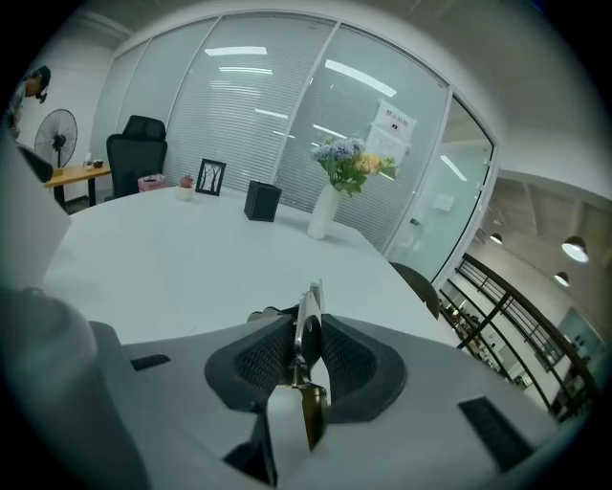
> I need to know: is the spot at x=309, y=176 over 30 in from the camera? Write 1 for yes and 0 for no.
1
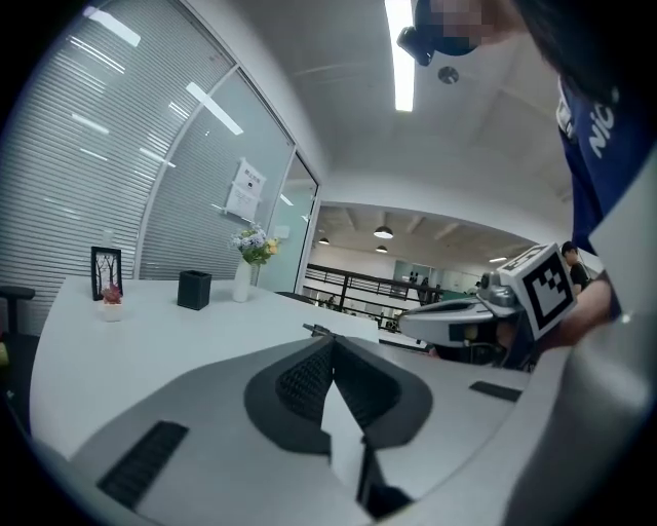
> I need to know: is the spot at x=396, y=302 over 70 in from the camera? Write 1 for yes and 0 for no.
1
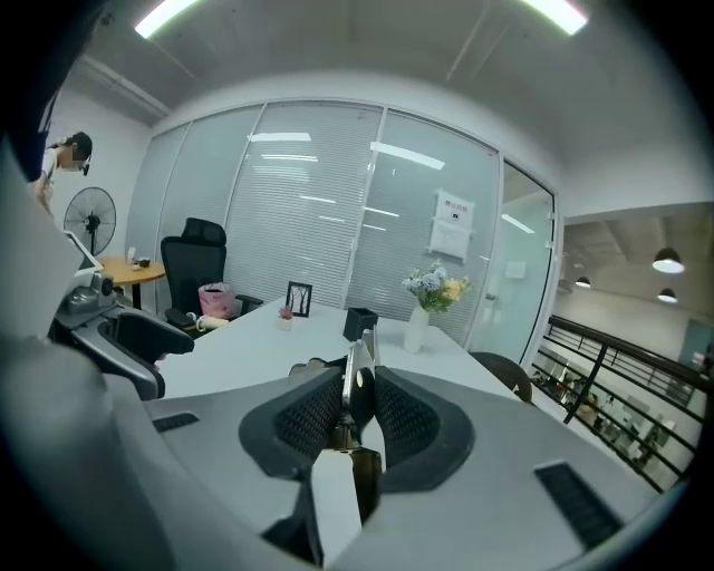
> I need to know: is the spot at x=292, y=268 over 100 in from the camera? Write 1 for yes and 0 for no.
0
